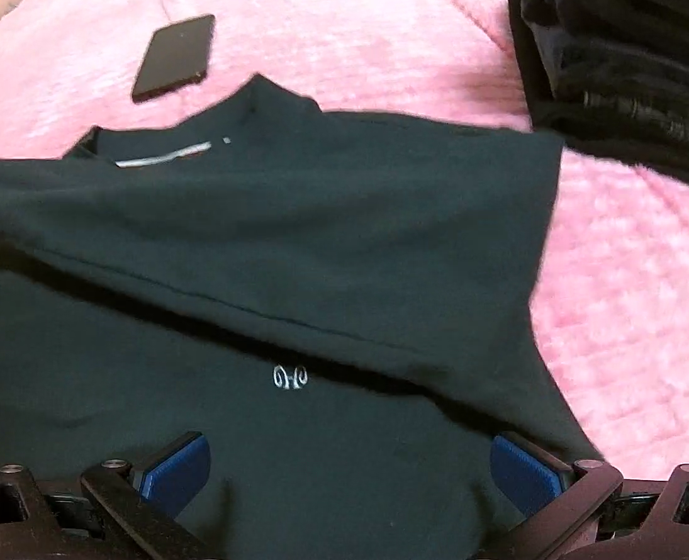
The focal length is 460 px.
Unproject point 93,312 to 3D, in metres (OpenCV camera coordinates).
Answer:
(-0.136, 0.014, 0.231)

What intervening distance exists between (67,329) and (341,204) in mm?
163

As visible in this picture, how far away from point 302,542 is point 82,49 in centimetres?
62.6

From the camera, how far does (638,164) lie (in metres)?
0.280

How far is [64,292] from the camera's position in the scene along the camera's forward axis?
0.777ft

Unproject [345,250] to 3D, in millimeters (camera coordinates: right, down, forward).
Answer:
(0, -14, 229)

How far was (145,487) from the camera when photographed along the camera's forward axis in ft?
0.286

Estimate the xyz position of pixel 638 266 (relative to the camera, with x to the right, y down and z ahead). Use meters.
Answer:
(0.168, -0.012, 0.234)

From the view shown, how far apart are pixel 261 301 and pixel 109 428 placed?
0.297 feet

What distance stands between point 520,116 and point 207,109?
0.753 feet

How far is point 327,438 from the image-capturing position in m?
0.191

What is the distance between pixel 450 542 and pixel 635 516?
0.087m

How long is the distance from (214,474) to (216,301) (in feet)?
0.253

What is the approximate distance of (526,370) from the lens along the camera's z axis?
195 millimetres

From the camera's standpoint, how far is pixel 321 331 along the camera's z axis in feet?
0.662

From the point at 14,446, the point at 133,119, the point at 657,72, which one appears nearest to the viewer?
the point at 14,446

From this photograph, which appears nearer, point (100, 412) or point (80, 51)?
point (100, 412)

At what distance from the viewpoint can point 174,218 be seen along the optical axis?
228 millimetres

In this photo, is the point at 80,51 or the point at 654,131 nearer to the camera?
the point at 654,131

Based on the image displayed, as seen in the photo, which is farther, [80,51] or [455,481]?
[80,51]

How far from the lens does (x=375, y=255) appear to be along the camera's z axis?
8.98 inches

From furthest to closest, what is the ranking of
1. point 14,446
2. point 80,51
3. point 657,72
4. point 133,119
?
point 80,51 → point 133,119 → point 657,72 → point 14,446

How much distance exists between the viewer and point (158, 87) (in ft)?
1.261
